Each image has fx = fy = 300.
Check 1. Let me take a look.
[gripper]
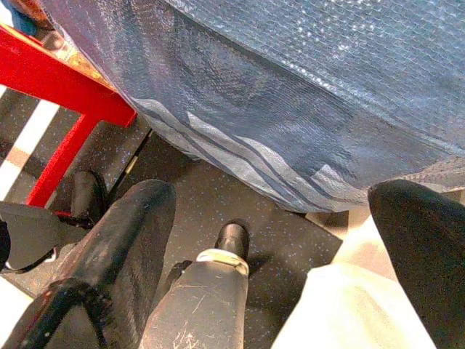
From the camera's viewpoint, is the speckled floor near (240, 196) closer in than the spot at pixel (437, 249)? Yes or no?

no

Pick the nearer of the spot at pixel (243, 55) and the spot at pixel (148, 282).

the spot at pixel (148, 282)

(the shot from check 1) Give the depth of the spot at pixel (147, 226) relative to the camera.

approx. 7.1 cm

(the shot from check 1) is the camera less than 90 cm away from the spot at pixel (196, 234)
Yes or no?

yes

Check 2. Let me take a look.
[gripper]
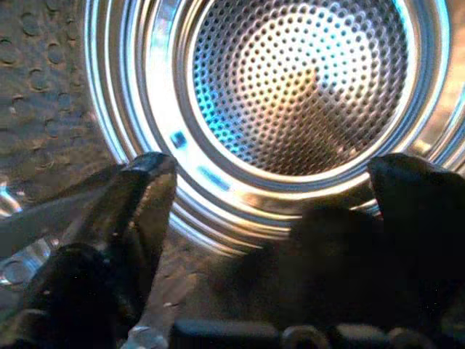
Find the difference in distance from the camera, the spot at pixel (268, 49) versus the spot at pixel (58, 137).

approx. 5.9 cm

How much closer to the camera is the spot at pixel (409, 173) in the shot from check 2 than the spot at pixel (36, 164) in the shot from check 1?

57.0 cm

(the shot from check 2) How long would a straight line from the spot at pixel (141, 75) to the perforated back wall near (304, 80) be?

approx. 24.4 cm

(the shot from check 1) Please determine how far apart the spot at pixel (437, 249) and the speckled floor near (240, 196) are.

approx. 56.8 cm

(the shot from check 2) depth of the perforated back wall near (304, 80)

approx. 43.9 cm

